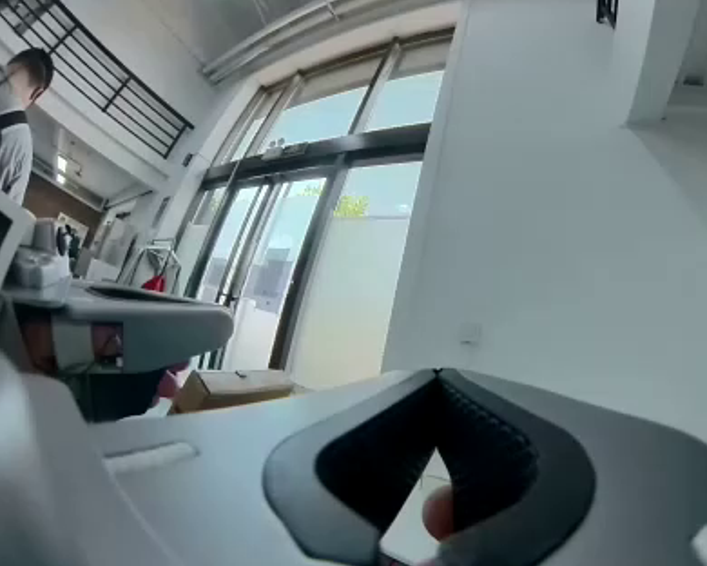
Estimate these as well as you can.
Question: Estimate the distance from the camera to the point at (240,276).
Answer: 263.6 cm

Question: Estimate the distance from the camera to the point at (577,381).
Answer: 78.2 cm

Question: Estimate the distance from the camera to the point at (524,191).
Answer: 106.5 cm

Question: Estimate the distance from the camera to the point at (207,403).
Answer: 80.3 cm

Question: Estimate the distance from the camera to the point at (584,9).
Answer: 103.3 cm

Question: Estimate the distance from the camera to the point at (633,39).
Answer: 47.3 cm

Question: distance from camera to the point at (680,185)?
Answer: 60.6 cm

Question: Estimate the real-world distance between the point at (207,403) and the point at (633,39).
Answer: 211.4 cm

